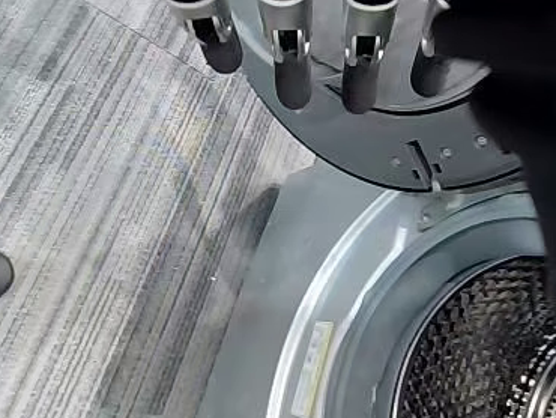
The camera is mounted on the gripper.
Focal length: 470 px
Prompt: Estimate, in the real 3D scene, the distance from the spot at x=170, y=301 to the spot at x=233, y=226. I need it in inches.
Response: About 4.9 in.

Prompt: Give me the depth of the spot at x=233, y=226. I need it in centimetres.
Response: Close to 65.8 cm.

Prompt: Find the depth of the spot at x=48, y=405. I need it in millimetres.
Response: 545 mm, roughly.

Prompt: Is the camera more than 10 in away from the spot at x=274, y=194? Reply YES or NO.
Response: YES

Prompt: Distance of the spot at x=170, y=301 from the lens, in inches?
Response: Maybe 24.1 in.

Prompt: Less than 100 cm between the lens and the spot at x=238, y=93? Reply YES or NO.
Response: YES

